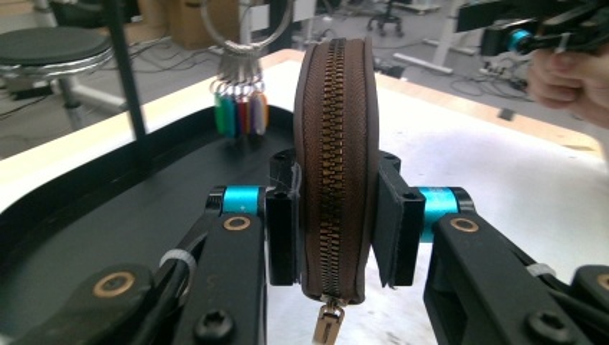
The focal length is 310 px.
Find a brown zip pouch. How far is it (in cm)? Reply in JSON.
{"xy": [335, 105], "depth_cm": 8.9}
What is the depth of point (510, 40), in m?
0.247
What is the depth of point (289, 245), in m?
0.083
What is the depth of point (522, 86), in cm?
237.7
